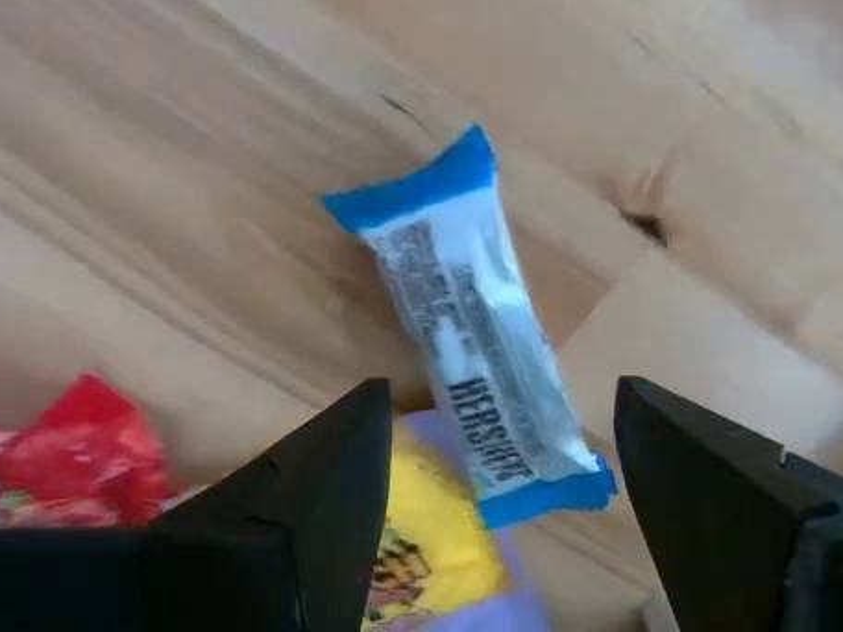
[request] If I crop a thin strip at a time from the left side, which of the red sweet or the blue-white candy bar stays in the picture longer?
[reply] The blue-white candy bar.
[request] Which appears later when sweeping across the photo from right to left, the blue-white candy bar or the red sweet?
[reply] The red sweet.
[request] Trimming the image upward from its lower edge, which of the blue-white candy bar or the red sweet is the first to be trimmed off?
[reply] The red sweet.
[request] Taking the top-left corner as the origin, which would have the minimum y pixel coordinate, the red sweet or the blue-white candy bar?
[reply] The blue-white candy bar.
